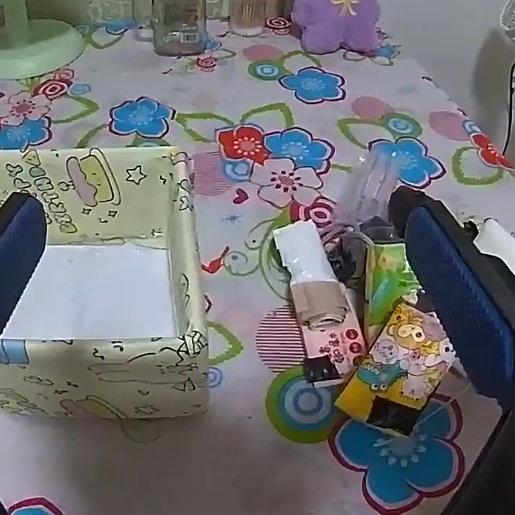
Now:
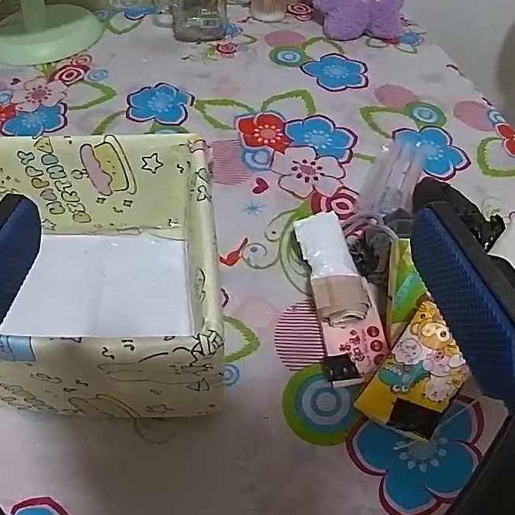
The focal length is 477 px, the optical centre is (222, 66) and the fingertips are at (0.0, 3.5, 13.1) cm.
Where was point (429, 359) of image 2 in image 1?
[405, 359]
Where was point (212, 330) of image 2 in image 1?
[197, 331]
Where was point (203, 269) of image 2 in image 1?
[187, 275]
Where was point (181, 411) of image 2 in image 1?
[167, 411]
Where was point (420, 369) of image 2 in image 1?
[397, 368]
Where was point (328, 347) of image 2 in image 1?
[308, 349]
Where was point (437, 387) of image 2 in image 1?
[414, 386]
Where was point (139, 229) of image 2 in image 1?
[123, 239]
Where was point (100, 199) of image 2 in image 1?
[86, 210]
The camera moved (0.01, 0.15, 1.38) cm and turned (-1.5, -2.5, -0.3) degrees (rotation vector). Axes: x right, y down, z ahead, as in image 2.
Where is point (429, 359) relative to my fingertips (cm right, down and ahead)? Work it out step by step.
Same point in image 1: (405, 359)
Lens distortion: too large to triangulate
Depth by eye ≈ 21.1 cm
Right of the camera ≈ 11.5 cm
Down from the camera ≈ 16.3 cm
Offset = (right, down, depth) − fingertips = (11.5, 16.3, 21.1) − (0.0, 3.5, 13.1) = (11.5, 12.8, 8.0) cm
Between the fingers? no
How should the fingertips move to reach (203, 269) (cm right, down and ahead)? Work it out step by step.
Same point in image 1: (187, 275)
Lens distortion: too large to triangulate
Depth by eye ≈ 21.5 cm
Right of the camera ≈ -0.9 cm
Down from the camera ≈ 9.7 cm
Offset = (right, down, depth) − fingertips = (-0.9, 9.7, 21.5) − (0.0, 3.5, 13.1) = (-0.9, 6.2, 8.4) cm
Between the fingers? no
